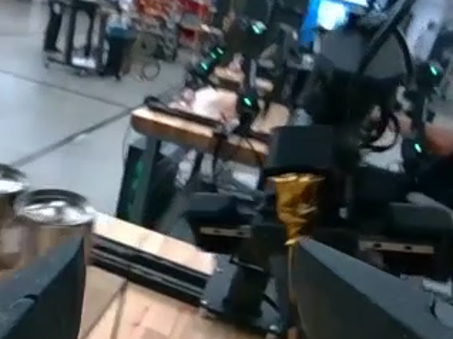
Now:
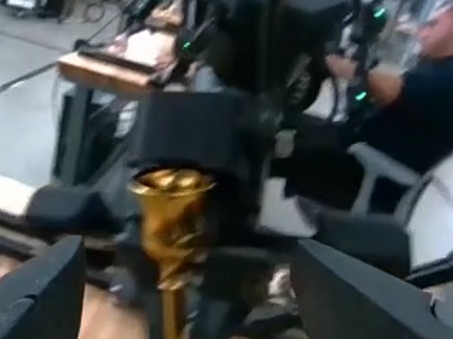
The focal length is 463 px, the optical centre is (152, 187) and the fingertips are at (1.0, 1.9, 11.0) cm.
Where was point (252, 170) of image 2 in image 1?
[342, 178]
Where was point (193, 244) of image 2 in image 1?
[308, 216]
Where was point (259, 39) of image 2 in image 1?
[347, 95]
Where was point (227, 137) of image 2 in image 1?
[329, 152]
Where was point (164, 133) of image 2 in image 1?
[287, 149]
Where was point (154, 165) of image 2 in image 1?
[279, 171]
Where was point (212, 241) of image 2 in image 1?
[317, 222]
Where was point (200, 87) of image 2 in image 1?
[300, 123]
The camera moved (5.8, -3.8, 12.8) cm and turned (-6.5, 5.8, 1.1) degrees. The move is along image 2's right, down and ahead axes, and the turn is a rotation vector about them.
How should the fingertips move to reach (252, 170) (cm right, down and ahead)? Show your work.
Same point in image 1: (342, 178)
Lens distortion: small
Without the rotation = (342, 178) rotated by (6.5, -5.8, -1.1) degrees = (290, 123)
Parallax in y = 123 - 170 = -47 px
Pixels from centre = 123 - 187 = -64 px
Depth = (focal length * move down - pixels from centre * move ahead) / parallax = (463 * (-3.8) - (-64) * 12.8) / (-47) = (-1759.4 - (-819.2)) / (-47) = -940.2 / (-47) = 20.0 cm
Right of the camera = (x - centre x) * depth / focal length = (252 - 152) * 20.0 / 463 = 4.3 cm
Down from the camera = (y - centre y) * depth / focal length = (170 - 187) * 20.0 / 463 = -0.7 cm
From the fingertips = (right, down, depth) - fingertips = (4.3, -0.7, 20.0) - (1.0, 1.9, 11.0) = (3.3, -2.6, 9.0) cm
Between the fingers? no
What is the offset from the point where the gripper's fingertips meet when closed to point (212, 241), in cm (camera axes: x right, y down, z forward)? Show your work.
Same point in image 1: (317, 222)
Lens distortion: small
Without the rotation = (317, 222) rotated by (6.5, -5.8, -1.1) degrees = (266, 166)
Parallax in y = 166 - 241 = -75 px
Pixels from centre = 166 - 187 = -21 px
Depth = (focal length * move down - pixels from centre * move ahead) / parallax = (463 * (-3.8) - (-21) * 12.8) / (-75) = (-1759.4 - (-268.8)) / (-75) = -1490.6 / (-75) = 19.9 cm
Right of the camera = (x - centre x) * depth / focal length = (212 - 152) * 19.9 / 463 = 2.6 cm
Down from the camera = (y - centre y) * depth / focal length = (241 - 187) * 19.9 / 463 = 2.3 cm
From the fingertips = (right, down, depth) - fingertips = (2.6, 2.3, 19.9) - (1.0, 1.9, 11.0) = (1.6, 0.4, 8.9) cm
Between the fingers? no
